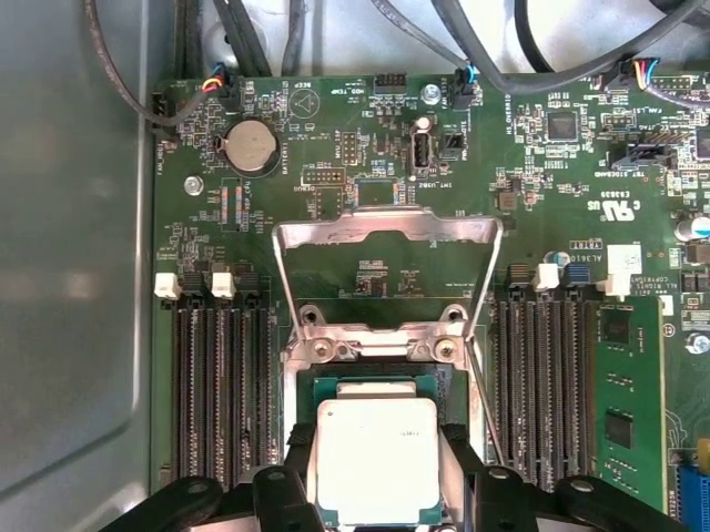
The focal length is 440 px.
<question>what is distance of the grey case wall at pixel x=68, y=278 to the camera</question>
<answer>around 0.128 m</answer>
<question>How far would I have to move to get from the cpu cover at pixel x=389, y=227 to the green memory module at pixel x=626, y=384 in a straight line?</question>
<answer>around 0.098 m</answer>
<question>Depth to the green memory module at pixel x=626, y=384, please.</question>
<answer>around 0.145 m</answer>
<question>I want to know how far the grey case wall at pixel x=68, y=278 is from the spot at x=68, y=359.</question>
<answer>around 0.024 m</answer>
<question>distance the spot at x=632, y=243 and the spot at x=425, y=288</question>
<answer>around 0.083 m</answer>
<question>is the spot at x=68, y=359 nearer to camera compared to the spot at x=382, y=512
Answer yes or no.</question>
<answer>yes</answer>
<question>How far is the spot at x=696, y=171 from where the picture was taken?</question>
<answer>around 0.170 m</answer>
